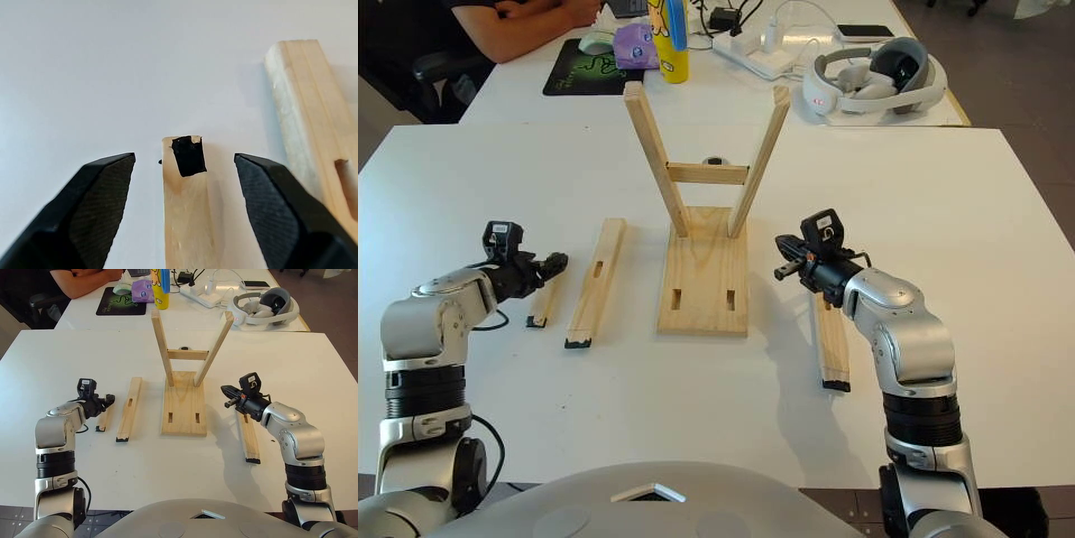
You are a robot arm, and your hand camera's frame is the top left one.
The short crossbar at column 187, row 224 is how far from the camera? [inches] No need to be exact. That's 4 in.
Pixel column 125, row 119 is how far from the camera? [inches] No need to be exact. That's 5 in.
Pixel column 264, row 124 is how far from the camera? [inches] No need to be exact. That's 5 in.
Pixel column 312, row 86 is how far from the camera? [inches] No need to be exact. That's 5 in.
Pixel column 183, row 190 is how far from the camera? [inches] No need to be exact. That's 4 in.
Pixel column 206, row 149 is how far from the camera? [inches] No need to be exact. That's 5 in.
